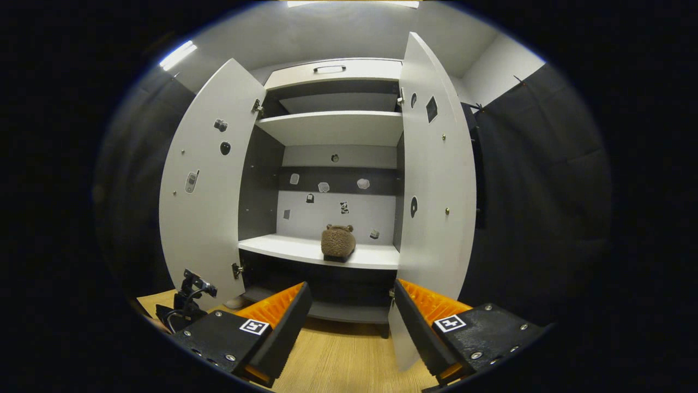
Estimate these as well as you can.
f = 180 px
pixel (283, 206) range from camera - 70 cm
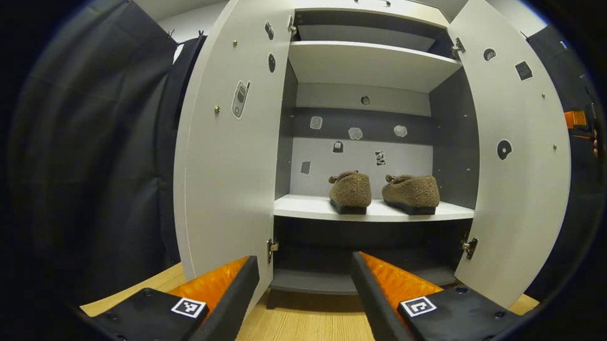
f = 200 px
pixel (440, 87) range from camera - 50 cm
